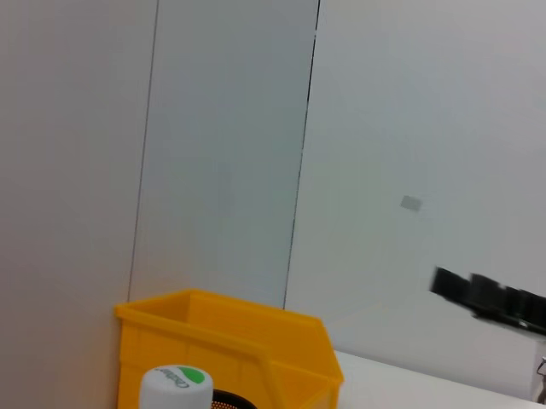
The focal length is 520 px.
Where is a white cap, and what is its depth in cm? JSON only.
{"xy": [171, 387], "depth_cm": 21.9}
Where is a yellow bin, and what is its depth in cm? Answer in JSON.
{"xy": [268, 355], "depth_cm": 47.3}
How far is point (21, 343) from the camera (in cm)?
45.4
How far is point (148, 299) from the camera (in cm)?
58.9
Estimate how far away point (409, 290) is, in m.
0.837
